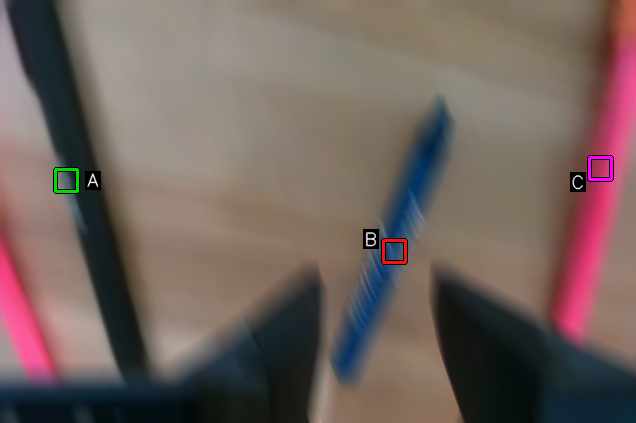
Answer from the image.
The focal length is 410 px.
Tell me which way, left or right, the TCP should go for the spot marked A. left
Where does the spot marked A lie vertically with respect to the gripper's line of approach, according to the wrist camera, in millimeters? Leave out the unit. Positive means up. 24
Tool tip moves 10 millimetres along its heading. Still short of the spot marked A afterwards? yes
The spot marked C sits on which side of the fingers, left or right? right
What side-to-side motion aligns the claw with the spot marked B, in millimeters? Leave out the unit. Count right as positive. 4
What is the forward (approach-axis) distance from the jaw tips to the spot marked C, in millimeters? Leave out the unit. 15
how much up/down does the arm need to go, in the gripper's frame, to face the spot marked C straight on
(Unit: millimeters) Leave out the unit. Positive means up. 29
